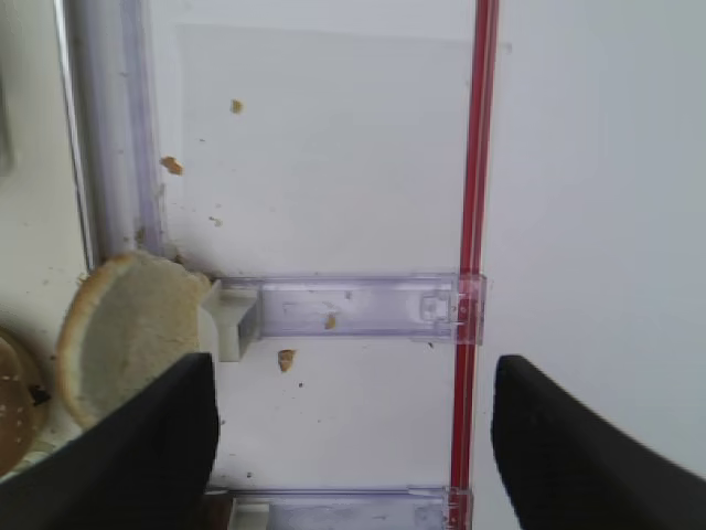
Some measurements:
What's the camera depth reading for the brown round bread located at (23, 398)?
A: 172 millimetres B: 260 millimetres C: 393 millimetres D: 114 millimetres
B
